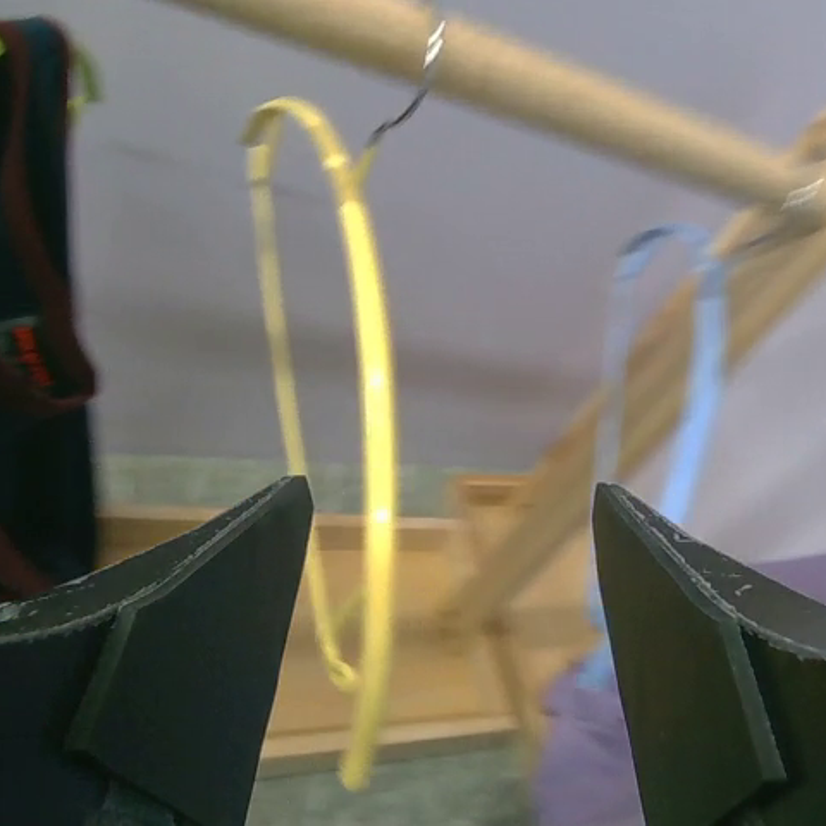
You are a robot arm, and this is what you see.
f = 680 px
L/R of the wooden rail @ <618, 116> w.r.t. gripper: Right
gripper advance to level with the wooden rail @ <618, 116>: 8.0 inches
